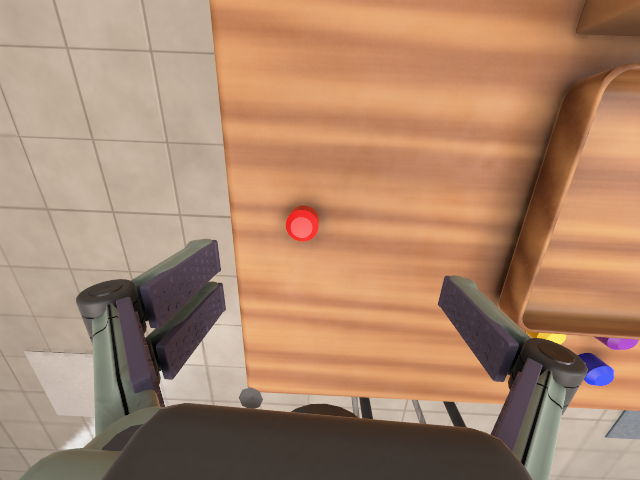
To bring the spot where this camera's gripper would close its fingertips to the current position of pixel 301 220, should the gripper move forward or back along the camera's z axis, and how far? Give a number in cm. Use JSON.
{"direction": "forward", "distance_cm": 6.3}

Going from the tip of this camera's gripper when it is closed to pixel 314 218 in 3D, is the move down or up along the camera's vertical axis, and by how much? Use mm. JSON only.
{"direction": "up", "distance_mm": 42}

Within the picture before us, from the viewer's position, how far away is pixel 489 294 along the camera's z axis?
24.0cm

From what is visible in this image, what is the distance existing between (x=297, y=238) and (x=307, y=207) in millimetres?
29

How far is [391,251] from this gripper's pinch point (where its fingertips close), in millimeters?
115

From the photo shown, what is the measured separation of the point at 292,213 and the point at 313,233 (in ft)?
0.080

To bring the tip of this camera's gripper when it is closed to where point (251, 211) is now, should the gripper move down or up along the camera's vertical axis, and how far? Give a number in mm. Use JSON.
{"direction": "up", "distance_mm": 50}

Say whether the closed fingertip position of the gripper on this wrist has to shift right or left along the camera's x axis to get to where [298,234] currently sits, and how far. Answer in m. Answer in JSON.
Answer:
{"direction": "left", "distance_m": 0.023}

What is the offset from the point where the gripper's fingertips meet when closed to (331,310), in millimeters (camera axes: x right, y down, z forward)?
(7, 51, 120)

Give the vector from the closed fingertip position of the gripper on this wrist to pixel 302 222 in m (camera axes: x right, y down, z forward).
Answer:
(-0.019, -0.038, 0.064)

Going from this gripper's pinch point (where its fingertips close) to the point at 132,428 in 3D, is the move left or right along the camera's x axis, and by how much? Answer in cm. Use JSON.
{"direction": "left", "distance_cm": 3.6}

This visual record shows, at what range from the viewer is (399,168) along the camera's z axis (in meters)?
0.198

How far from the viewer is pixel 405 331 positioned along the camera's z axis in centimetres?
25.9

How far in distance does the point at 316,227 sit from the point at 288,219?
2.4cm

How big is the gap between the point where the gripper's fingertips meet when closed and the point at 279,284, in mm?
122

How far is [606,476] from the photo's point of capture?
1.661 m

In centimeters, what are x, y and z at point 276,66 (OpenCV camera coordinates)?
(-3.2, -12.9, 17.5)

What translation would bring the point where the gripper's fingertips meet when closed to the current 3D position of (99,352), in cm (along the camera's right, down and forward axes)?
(-6.1, 0.5, -7.1)

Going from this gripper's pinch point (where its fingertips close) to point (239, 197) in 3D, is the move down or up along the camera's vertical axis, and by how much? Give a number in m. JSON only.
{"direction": "up", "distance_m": 0.062}

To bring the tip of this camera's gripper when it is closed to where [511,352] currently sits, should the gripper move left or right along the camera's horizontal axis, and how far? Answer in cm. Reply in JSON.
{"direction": "right", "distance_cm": 6.1}
